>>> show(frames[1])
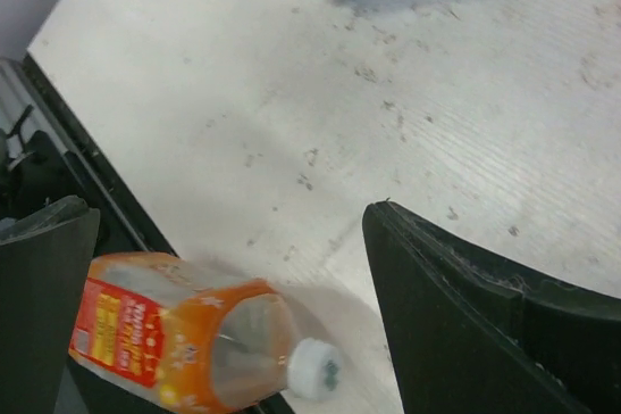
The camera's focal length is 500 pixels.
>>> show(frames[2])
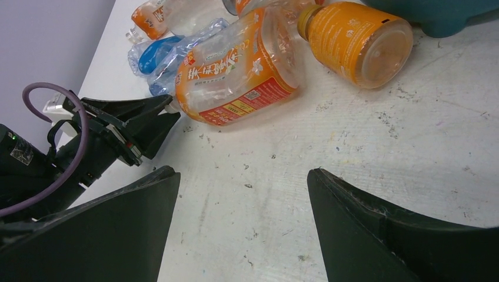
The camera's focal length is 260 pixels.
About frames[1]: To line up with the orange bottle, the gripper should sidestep left.
